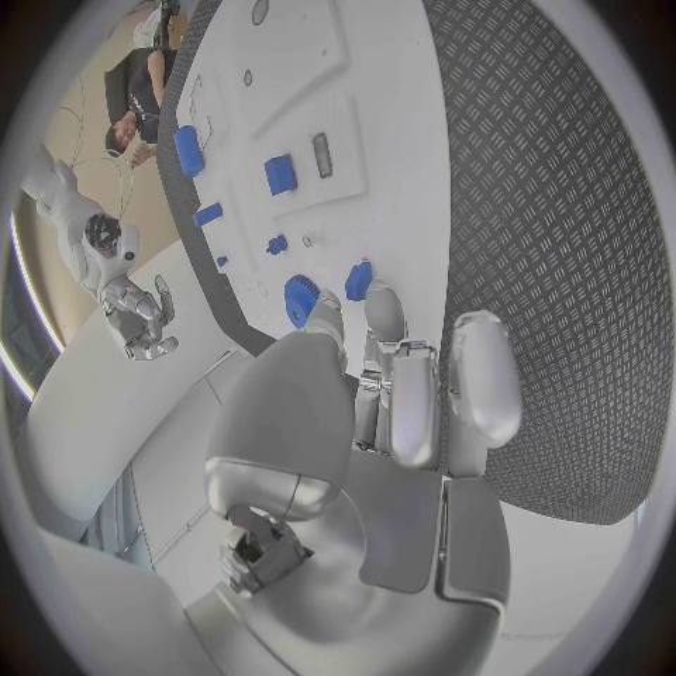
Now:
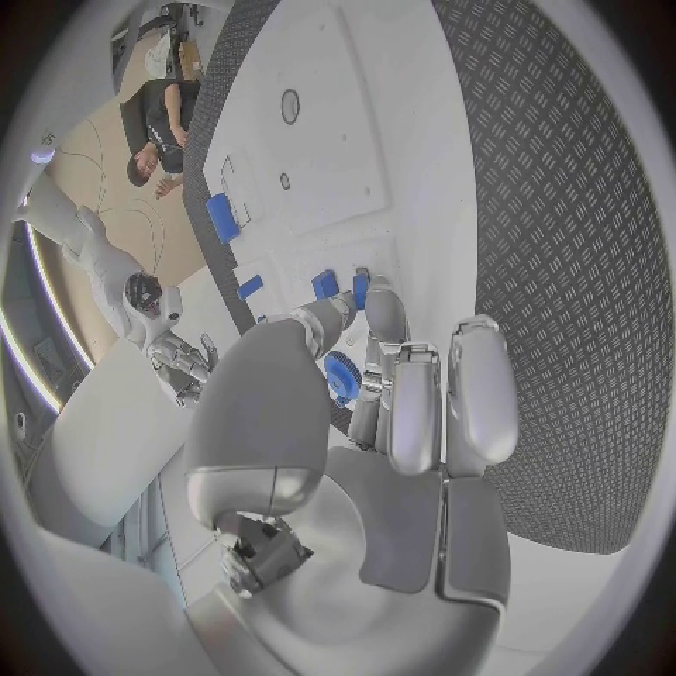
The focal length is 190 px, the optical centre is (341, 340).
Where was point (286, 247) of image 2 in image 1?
[246, 157]
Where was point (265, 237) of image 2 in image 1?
[227, 156]
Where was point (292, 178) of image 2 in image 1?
[254, 72]
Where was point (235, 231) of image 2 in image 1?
[199, 161]
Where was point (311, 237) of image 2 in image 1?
[271, 132]
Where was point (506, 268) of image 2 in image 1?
[481, 112]
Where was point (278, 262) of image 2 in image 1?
[238, 181]
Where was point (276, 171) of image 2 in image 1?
[241, 74]
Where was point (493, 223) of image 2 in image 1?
[460, 69]
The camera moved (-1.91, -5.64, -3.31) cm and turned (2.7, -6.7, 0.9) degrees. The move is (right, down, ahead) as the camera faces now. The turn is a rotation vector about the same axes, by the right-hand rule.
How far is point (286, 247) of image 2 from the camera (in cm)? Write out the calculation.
Match in image 1: (246, 157)
Lens distortion: too large to triangulate
Estimated depth ≈ 19.2 cm
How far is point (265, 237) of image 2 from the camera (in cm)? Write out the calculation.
Match in image 1: (227, 156)
Lens distortion: too large to triangulate
Estimated depth ≈ 21.0 cm
